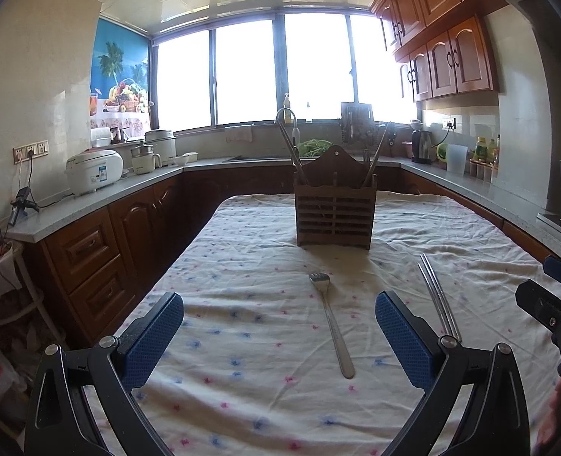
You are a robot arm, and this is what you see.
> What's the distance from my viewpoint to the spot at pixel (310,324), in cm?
I'd estimate 25.5 cm.
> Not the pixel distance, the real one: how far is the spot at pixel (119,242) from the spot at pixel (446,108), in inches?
Looks like 91.8 in.
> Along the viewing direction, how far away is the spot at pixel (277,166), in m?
Estimated at 1.398 m.
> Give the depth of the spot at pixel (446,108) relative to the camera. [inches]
About 52.7 in.
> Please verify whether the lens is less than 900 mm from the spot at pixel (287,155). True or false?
False.
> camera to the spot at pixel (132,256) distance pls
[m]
Maybe 0.974 m.
